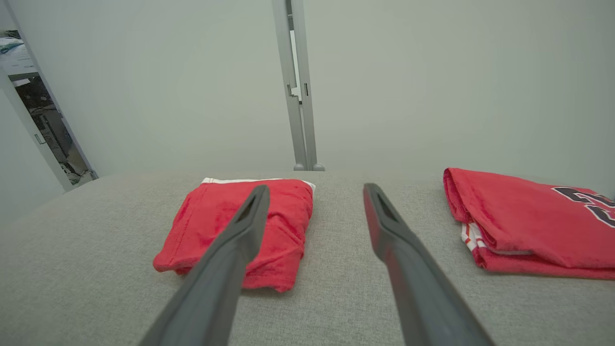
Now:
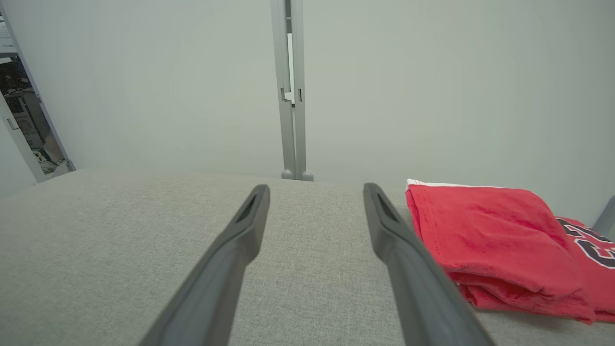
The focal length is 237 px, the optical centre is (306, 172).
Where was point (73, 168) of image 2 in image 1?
[96, 176]
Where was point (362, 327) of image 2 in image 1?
[378, 292]
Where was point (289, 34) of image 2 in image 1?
[292, 31]
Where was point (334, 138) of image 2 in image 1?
[342, 129]
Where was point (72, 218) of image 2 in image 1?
[106, 218]
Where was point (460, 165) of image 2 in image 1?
[471, 146]
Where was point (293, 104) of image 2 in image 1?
[300, 100]
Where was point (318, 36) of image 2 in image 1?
[320, 30]
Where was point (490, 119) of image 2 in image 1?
[498, 98]
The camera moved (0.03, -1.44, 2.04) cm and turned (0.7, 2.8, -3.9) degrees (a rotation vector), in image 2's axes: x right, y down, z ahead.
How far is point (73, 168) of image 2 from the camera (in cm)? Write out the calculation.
Match in image 1: (96, 176)
Lens distortion: too large to triangulate
Depth ≈ 103.4 cm
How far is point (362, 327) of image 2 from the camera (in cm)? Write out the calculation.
Match in image 1: (378, 292)
Lens distortion: small
Corrected for the turn = (378, 292) rotated by (-0.7, -2.8, 3.9) degrees = (358, 298)
Disparity in y = 298 - 327 = -29 px
Pixels from centre = 298 - 172 = 126 px
Depth = (focal length · move down - pixels from centre · move ahead) / disparity = (237 · (-1.44) - 126 · 2.04) / (-29) = (-341.28 - 257.04) / (-29) = -598.32 / (-29) = 20.6 cm
